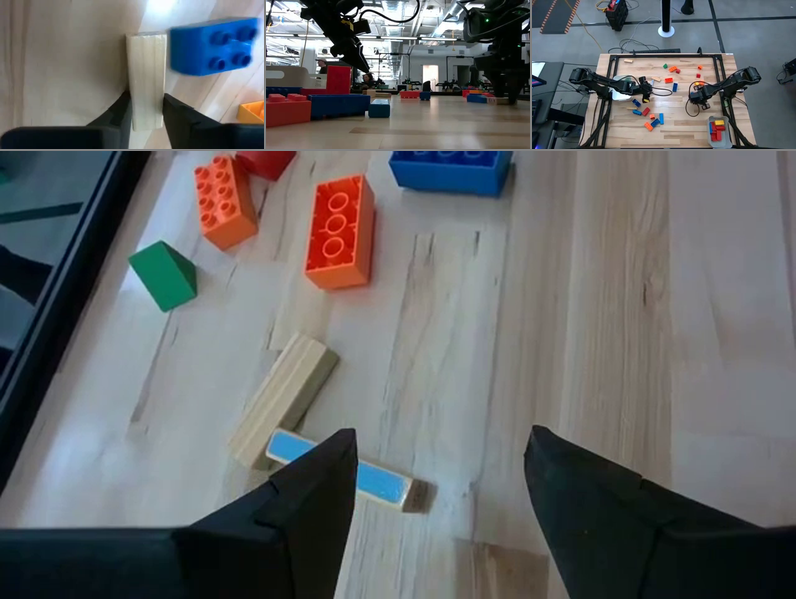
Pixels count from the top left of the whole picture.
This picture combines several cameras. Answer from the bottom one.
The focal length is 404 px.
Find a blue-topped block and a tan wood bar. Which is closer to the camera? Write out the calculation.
Blue-topped block: at (374, 481), depth ≈ 17.3 cm
Tan wood bar: at (281, 400), depth ≈ 21.3 cm
Comparison: 17.3 < 21.3
Answer: blue-topped block
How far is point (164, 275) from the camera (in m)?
0.274
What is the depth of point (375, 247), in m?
0.246
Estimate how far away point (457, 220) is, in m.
0.234
